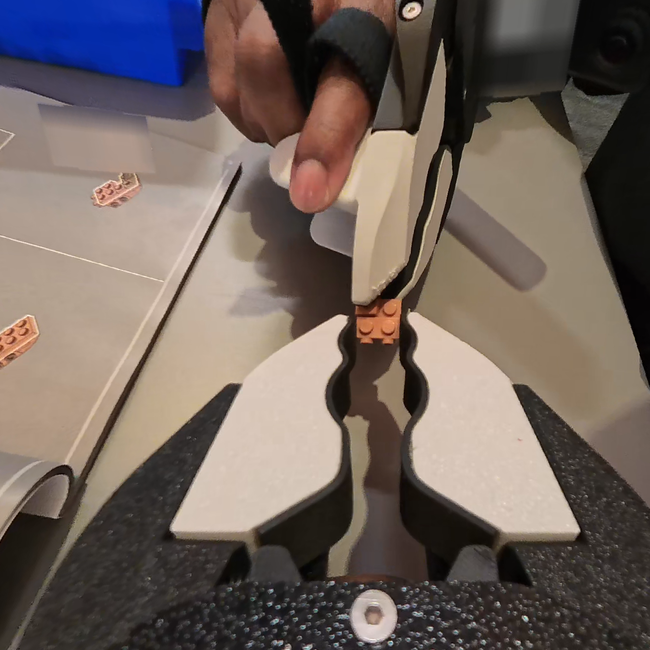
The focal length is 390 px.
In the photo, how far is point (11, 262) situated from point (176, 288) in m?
0.066

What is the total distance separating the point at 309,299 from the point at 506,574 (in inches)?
6.55

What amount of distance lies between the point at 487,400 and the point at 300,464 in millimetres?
44

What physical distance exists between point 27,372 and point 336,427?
0.148m

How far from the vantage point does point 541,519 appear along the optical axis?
2.27 inches

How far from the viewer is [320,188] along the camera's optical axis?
0.445ft

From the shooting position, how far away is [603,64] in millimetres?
155

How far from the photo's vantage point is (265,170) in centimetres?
25.0

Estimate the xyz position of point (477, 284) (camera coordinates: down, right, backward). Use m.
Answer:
(-0.025, 0.097, -0.231)

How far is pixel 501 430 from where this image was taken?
0.075 metres

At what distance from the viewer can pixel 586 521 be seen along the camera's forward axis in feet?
0.184

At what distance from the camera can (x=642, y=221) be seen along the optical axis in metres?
0.228

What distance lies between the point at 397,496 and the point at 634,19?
0.686 ft

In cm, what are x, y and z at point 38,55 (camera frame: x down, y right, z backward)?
(-15.0, -15.6, -25.8)

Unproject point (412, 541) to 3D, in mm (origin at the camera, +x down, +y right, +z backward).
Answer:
(93, 39, -157)

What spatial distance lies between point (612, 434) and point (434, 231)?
15.2 cm

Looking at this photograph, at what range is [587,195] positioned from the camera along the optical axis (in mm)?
291

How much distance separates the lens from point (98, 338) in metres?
0.182
